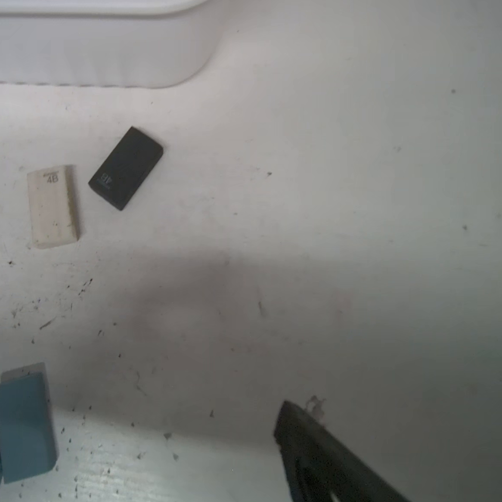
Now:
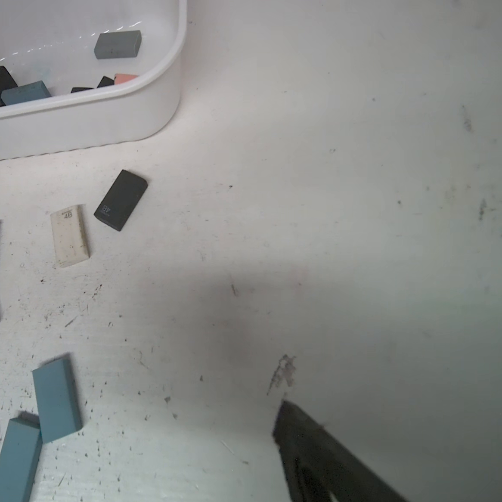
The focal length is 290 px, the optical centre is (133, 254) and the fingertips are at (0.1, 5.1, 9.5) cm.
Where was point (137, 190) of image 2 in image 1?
[148, 158]
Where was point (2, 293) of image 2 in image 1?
out of view
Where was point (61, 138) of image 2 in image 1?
[48, 65]
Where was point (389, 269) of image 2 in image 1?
[443, 307]
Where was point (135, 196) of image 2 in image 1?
[146, 166]
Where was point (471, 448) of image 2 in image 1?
out of view
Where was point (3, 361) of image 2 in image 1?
out of view
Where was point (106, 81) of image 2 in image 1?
out of view
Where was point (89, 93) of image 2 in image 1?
[93, 2]
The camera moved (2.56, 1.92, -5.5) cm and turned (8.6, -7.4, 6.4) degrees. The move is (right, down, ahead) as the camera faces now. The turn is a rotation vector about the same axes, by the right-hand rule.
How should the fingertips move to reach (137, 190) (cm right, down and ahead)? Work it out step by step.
In image 1: (148, 158)
Lens distortion: small
With the camera's turn undone = (148, 158) rotated by (-8.6, 7.4, -6.4) degrees = (177, 200)
Disparity in x = 177 - 137 = 40 px
Pixels from centre = 177 - 133 = 44 px
Depth = (focal length * move right - pixels from centre * move ahead) / disparity = (290 * 2.56 - 44 * (-5.5)) / 40 = (742.4 - (-242)) / 40 = 984.4 / 40 = 24.6 cm
Right of the camera ≈ 0.3 cm
Down from the camera ≈ -5.0 cm
Offset = (right, down, depth) - fingertips = (0.3, -5.0, 24.6) - (0.1, 5.1, 9.5) = (0.2, -10.1, 15.1) cm
If I closed now, would that point be between the fingertips? no
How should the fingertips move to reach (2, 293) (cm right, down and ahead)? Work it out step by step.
In image 1: out of view, so can't triangulate
Depth by eye ≈ 24.6 cm
Right of the camera ≈ -11.2 cm
Down from the camera ≈ 3.1 cm
Offset = (right, down, depth) - fingertips = (-11.2, 3.1, 24.6) - (0.1, 5.1, 9.5) = (-11.3, -2.0, 15.1) cm
If I closed now, would that point be between the fingertips? no
